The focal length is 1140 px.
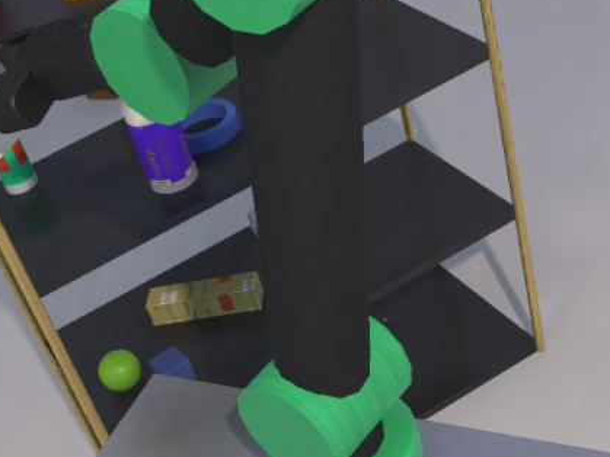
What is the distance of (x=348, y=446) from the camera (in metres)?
0.879

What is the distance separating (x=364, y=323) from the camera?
0.840m

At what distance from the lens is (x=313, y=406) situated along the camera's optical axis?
0.858 m

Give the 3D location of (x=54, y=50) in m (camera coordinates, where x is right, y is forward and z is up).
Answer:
(-0.200, 0.910, 0.143)

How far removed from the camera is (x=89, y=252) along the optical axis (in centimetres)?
144.0

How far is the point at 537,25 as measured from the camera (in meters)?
2.808

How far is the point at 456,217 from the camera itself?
5.860ft

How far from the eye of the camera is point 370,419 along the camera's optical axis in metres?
0.895

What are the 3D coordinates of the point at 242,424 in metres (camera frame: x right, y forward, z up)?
(-0.058, 1.045, -0.180)

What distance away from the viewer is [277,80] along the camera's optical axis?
660 mm

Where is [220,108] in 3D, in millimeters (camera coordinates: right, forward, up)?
(-120, 1616, 170)

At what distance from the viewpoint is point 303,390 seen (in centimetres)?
86.5
